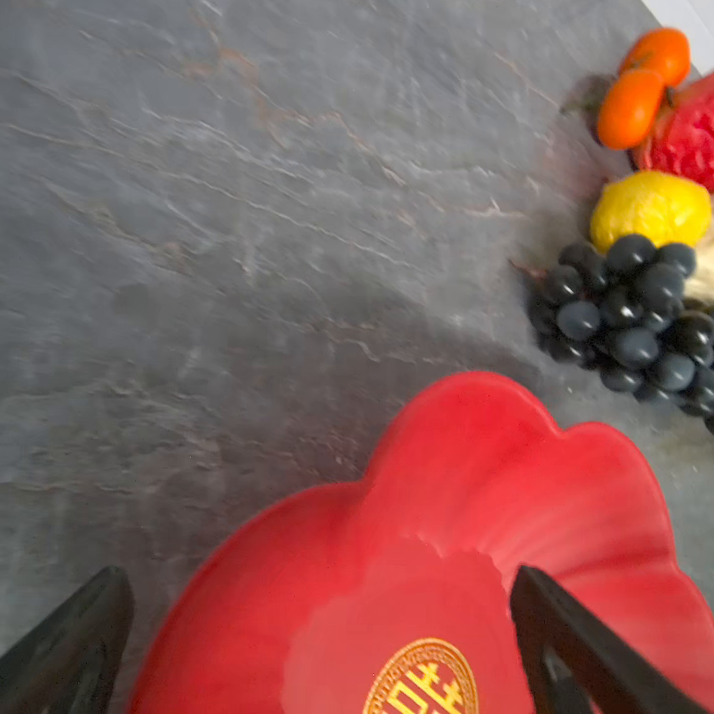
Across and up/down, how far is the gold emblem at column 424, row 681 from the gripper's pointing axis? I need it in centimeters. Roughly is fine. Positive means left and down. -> [-4, 10]
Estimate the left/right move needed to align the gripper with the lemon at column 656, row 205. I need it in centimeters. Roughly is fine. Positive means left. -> -18
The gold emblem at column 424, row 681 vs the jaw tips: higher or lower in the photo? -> lower
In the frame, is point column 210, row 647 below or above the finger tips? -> below
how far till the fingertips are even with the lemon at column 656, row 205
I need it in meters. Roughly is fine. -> 0.17
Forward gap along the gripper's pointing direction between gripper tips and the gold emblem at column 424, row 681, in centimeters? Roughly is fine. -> 3
